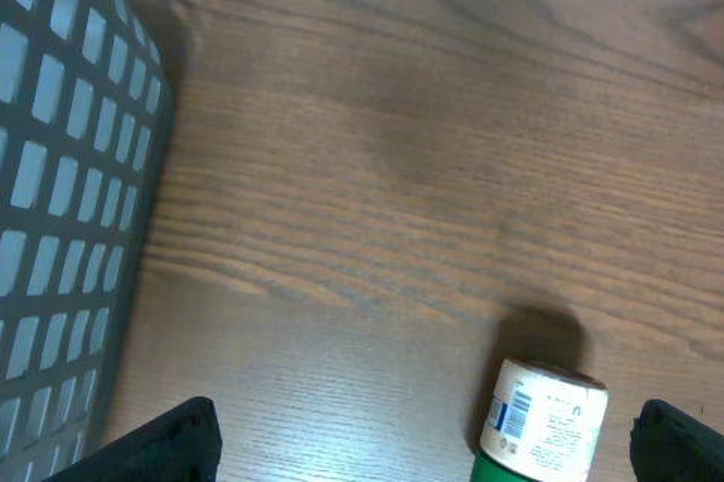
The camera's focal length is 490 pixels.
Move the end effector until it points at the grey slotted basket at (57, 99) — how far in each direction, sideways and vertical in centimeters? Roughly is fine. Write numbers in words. Left: fifteen centimetres, up: four centimetres
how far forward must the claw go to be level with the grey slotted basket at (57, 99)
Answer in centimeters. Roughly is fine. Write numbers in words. Fourteen centimetres
